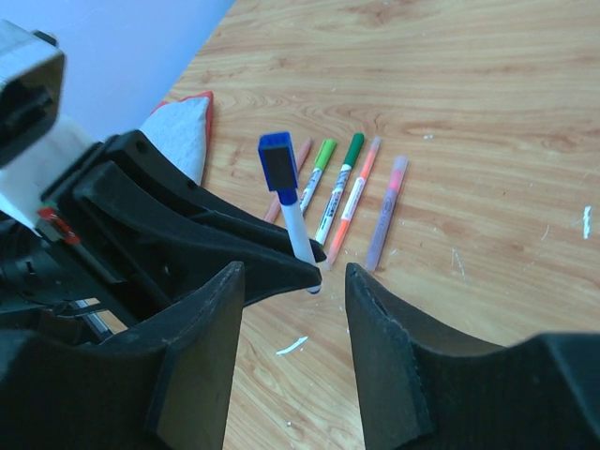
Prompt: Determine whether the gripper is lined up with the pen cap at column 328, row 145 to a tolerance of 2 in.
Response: No

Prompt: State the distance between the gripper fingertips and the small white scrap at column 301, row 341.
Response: 0.196 m

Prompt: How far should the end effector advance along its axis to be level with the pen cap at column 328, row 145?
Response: 0.255 m

